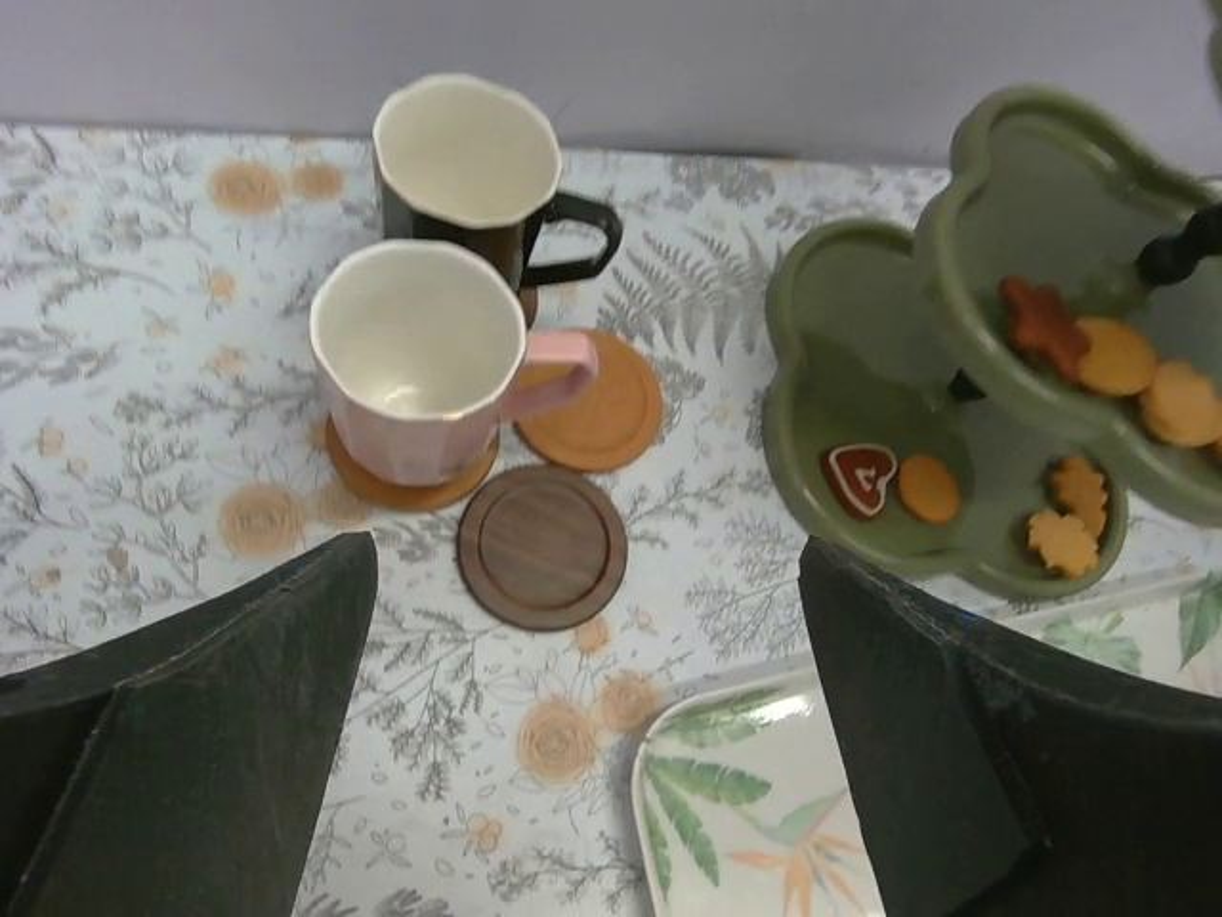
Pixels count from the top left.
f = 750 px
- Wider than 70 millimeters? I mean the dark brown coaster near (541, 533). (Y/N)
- Y
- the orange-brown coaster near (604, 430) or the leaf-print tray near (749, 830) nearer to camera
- The leaf-print tray
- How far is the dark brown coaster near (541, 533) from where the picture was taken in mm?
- 395 millimeters
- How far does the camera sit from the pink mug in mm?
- 359 millimeters
